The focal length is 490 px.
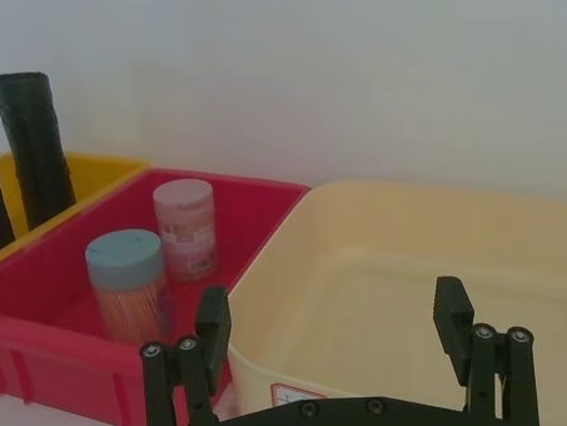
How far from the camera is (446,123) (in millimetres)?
426

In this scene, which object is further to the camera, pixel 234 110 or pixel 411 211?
pixel 234 110

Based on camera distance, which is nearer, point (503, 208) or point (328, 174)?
point (503, 208)

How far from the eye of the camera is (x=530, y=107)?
1.273 feet

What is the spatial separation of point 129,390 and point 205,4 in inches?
13.98

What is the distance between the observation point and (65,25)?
1.776ft

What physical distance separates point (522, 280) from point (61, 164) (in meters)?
0.433

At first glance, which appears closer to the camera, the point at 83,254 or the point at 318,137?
the point at 83,254

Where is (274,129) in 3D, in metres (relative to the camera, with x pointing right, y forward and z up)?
(-0.008, 0.499, 0.085)

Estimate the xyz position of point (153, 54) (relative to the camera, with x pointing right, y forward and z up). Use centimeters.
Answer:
(-13.5, 51.3, 16.5)

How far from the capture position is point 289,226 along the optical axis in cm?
37.7

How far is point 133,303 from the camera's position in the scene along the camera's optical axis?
1.106ft

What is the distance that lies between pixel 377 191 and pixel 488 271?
12.0cm

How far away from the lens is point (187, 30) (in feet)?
1.609

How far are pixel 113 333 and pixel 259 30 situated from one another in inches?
11.57

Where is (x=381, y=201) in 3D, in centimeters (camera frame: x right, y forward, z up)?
(8.8, 43.6, 1.1)

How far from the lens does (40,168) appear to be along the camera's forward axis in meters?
0.464

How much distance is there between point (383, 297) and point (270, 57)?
0.810 ft

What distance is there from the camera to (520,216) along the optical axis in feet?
1.306

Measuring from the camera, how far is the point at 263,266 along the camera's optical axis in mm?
336

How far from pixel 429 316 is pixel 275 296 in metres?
0.125
